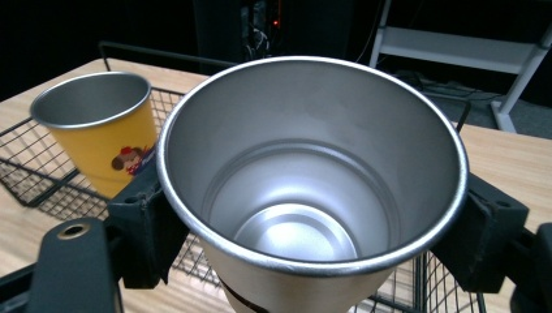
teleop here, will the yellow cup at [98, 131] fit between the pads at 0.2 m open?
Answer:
yes
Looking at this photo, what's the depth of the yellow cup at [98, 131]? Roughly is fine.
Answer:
20 cm
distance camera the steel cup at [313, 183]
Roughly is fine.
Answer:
13 cm
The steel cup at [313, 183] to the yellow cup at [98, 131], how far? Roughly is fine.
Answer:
16 cm
